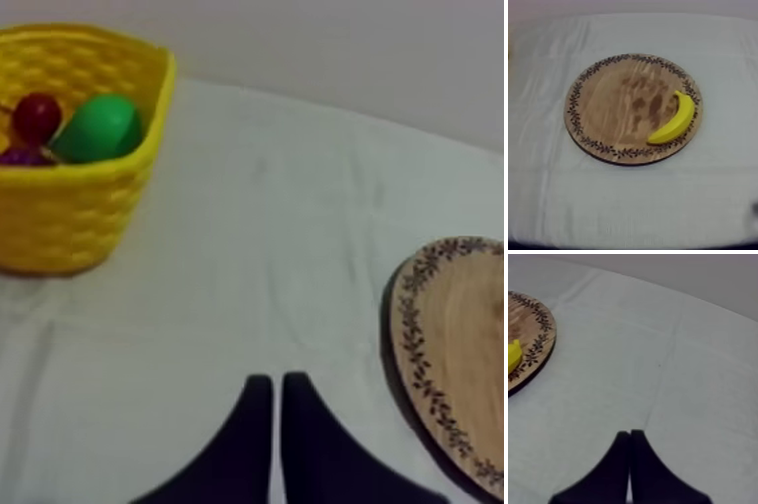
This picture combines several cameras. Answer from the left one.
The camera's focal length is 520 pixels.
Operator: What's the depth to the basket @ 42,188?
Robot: approx. 293 mm
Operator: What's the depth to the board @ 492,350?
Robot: approx. 403 mm
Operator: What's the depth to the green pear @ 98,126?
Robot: approx. 419 mm
